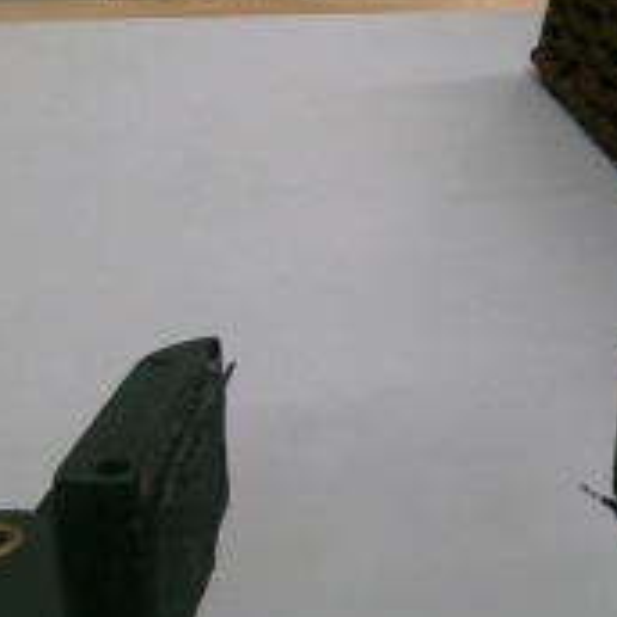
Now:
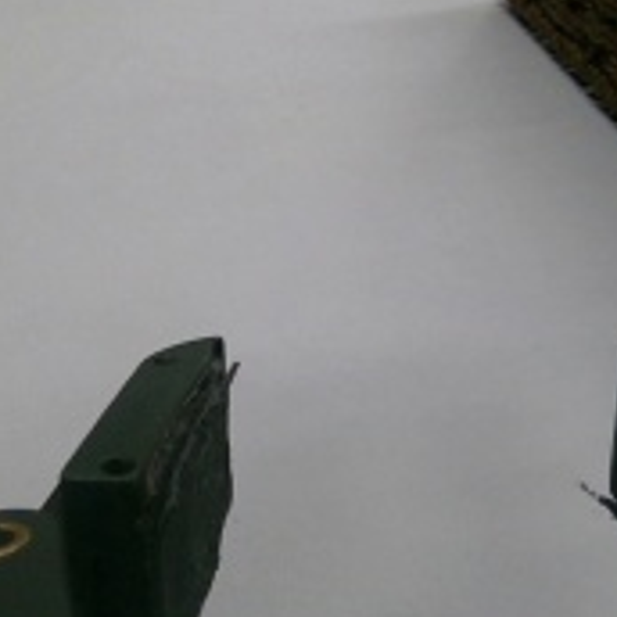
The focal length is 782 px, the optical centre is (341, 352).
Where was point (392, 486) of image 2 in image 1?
[448, 554]
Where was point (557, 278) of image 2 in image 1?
[598, 350]
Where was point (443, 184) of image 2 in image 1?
[484, 253]
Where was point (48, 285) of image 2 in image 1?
[105, 340]
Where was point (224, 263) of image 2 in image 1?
[275, 324]
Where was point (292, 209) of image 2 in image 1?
[339, 272]
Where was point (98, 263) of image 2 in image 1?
[153, 320]
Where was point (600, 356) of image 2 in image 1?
out of view
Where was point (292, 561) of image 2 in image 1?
out of view
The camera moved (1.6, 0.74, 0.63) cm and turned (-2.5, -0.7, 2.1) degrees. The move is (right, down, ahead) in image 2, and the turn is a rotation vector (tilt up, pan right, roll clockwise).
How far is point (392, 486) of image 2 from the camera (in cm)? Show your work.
Same point in image 1: (448, 554)
Lens distortion: small
With the camera's turn undone = (448, 554) rotated by (2.5, 0.7, -2.1) degrees = (463, 514)
Parallax in x = 463 - 392 = 71 px
Pixels from centre = 463 - 341 = 122 px
Depth = (focal length · move right - pixels from centre · move ahead) / parallax = (782 · 1.6 - 122 · 0.63) / 71 = (1251.2 - 76.86) / 71 = 1174.34 / 71 = 16.5 cm
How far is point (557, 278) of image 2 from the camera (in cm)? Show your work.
Same point in image 1: (598, 350)
Lens distortion: small
With the camera's turn undone = (598, 350) rotated by (2.5, 0.7, -2.1) degrees = (608, 306)
Parallax in x = 608 - 557 = 51 px
Pixels from centre = 608 - 341 = 267 px
Depth = (focal length · move right - pixels from centre · move ahead) / parallax = (782 · 1.6 - 267 · 0.63) / 51 = (1251.2 - 168.21) / 51 = 1082.99 / 51 = 21.2 cm
